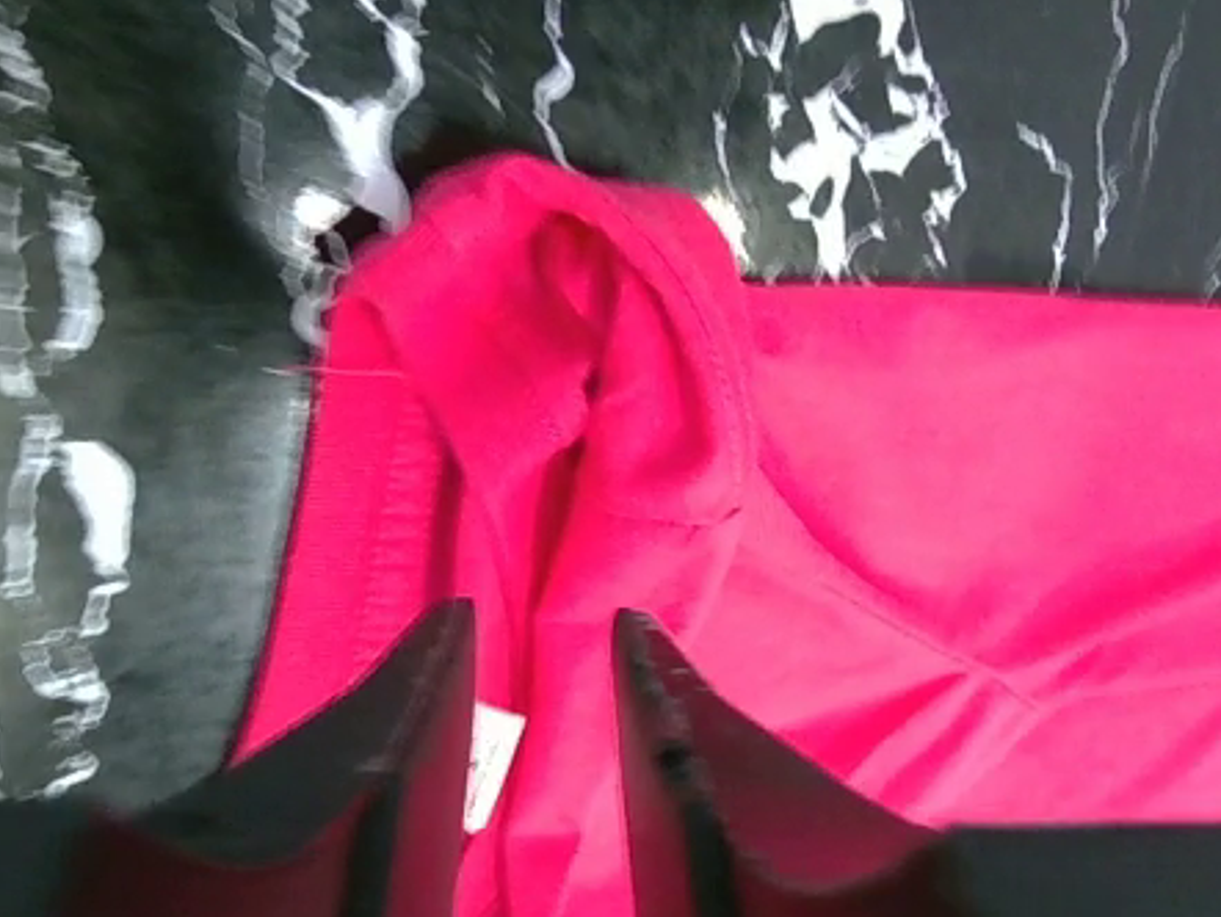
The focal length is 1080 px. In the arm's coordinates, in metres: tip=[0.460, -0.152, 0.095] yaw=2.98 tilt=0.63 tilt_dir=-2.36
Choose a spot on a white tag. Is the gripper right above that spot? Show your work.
White tag: at (506, 730)
Where the gripper would land: (399, 459)
Offset right in the picture ≈ 0.016 m
Offset up in the picture ≈ -0.056 m
Picture right, in the arm's axes = (cos(yaw), sin(yaw)) = (cos(2.98), sin(2.98)) = (-0.987, 0.161)
Picture up, in the arm's axes = (-sin(yaw), cos(yaw)) = (-0.161, -0.987)
Move = offset right × picture right + offset up × picture up = 0.016 × (-0.987, 0.161) + (-0.056) × (-0.161, -0.987) = (-0.007, 0.058) m
Target = tip + move = (0.460, -0.152) + (-0.007, 0.058) = (0.453, -0.094) m
Length of the move = √((-0.007)² + 0.058²) = 0.058 m
Lined up (within 0.02 m)? 0.058 ≥ 0.02, so no
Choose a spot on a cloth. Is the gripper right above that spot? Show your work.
Cloth: at (1029, 556)
Where the gripper would land: (399, 459)
Offset right in the picture ≈ 0.172 m
Offset up in the picture ≈ -0.049 m
Picture right, in the arm's axes = (cos(yaw), sin(yaw)) = (cos(2.98), sin(2.98)) = (-0.987, 0.161)
Picture up, in the arm's axes = (-sin(yaw), cos(yaw)) = (-0.161, -0.987)
Move = offset right × picture right + offset up × picture up = 0.172 × (-0.987, 0.161) + (-0.049) × (-0.161, -0.987) = (-0.162, 0.076) m
Target = tip + move = (0.460, -0.152) + (-0.162, 0.076) = (0.298, -0.076) m
Length of the move = √((-0.162)² + 0.076²) = 0.179 m
Lined up (within 0.02 m)? 0.179 ≥ 0.02, so no
